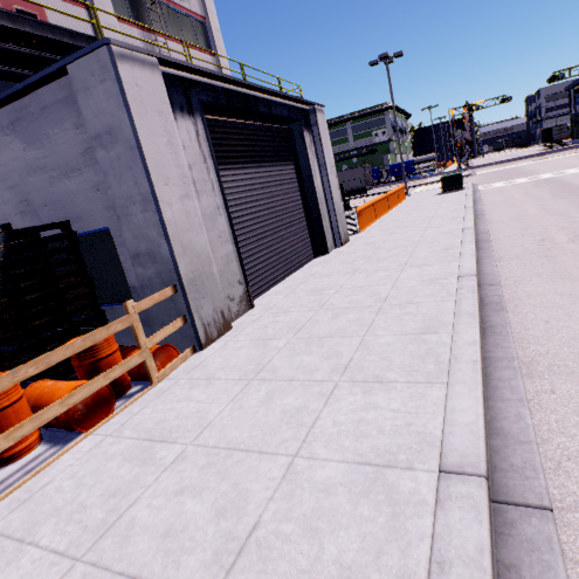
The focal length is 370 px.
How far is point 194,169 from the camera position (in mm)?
7103

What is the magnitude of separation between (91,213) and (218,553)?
6131 mm

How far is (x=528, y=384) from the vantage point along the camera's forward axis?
399cm

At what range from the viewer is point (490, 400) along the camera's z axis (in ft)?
12.4

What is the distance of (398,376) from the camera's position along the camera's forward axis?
431 centimetres

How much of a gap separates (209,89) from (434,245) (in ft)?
22.7

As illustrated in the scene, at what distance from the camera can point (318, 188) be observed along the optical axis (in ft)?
40.7

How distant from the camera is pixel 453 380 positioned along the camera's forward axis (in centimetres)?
391

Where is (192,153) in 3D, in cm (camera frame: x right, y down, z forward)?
(-181, -258, 708)

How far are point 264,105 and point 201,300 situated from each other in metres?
5.89

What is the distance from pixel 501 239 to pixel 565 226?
1757 mm

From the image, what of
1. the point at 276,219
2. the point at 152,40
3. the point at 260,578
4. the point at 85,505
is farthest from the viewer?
the point at 152,40

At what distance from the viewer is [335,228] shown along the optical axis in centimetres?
1324

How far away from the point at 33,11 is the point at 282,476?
54.9 ft

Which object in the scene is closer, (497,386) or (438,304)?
(497,386)

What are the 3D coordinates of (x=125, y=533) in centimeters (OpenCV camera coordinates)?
(-128, 192, 314)

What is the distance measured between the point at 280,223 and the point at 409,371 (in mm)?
6941

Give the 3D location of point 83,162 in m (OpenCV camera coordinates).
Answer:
(-3.55, -2.23, 6.63)

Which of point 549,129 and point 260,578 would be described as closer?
point 260,578

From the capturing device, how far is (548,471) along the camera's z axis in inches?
115

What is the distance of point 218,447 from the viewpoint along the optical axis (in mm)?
3898

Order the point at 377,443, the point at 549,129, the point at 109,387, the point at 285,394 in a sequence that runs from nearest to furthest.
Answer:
the point at 377,443, the point at 285,394, the point at 109,387, the point at 549,129

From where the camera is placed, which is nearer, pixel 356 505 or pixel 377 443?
pixel 356 505
